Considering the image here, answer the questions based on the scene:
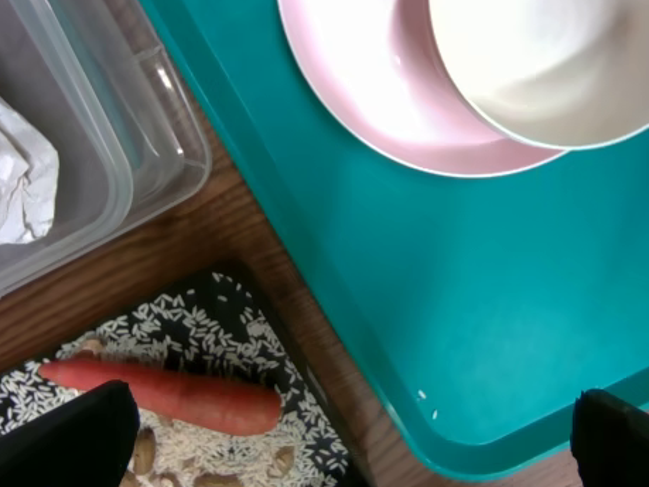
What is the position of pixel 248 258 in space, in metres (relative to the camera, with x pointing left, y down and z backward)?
(0.042, 0.008, -0.261)

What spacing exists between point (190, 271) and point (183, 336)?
38 mm

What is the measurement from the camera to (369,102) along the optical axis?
0.227m

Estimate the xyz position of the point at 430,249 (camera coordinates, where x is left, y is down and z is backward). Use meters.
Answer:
(-0.059, 0.004, -0.253)

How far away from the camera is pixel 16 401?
283 millimetres

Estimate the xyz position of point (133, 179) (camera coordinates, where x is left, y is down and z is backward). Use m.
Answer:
(0.097, -0.033, -0.241)

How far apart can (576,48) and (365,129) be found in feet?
0.366

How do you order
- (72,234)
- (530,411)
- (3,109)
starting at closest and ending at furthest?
(3,109) → (72,234) → (530,411)

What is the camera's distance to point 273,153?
0.243 meters

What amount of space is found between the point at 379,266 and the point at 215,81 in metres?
0.128

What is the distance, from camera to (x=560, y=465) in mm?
288

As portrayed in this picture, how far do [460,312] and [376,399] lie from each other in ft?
0.249

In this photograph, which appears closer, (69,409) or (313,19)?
(69,409)

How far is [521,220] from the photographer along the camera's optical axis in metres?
0.246

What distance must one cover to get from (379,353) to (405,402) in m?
0.035

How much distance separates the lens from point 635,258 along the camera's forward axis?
24.8 centimetres

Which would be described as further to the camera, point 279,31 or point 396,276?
point 396,276

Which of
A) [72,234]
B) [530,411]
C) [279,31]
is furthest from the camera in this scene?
[530,411]

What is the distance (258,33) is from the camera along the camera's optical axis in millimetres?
228

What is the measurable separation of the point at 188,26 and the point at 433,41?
11.8cm

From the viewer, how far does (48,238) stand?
0.830ft

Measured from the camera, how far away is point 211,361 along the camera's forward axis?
0.896ft
